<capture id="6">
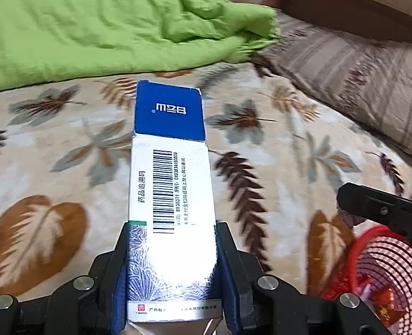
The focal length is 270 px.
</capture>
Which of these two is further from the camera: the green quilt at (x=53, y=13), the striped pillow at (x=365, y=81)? The striped pillow
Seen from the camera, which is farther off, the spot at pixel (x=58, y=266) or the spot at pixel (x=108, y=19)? The spot at pixel (x=108, y=19)
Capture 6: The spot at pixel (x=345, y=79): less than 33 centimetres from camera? No
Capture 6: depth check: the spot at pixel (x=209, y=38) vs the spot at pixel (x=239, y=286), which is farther The spot at pixel (x=209, y=38)
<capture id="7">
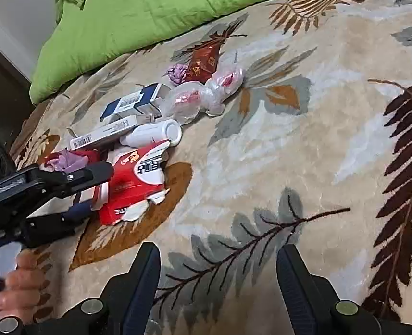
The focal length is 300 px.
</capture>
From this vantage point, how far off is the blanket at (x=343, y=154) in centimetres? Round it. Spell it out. Twenty-one centimetres
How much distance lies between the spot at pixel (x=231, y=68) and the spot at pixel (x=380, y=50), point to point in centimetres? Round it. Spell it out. Seventeen centimetres
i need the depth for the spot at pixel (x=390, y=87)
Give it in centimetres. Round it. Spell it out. Twenty-two centimetres
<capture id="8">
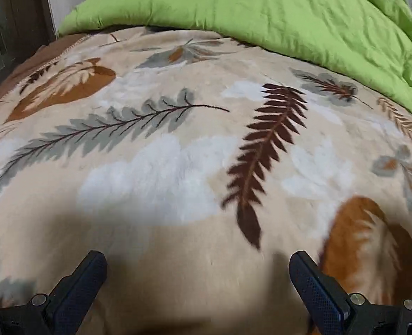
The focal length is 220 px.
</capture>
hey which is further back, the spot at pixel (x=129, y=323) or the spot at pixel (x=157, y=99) The spot at pixel (x=157, y=99)
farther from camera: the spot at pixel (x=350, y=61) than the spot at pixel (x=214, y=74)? Yes
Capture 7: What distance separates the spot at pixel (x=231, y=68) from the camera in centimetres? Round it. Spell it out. Thirty-two centimetres
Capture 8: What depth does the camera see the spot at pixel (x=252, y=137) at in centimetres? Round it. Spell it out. Nineteen centimetres
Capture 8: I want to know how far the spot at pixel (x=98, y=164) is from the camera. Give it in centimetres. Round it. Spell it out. Fifteen centimetres
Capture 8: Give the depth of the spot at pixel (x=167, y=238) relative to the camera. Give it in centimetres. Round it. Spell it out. Twelve centimetres
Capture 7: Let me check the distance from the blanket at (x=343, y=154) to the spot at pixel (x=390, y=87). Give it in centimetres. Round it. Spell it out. Nine centimetres
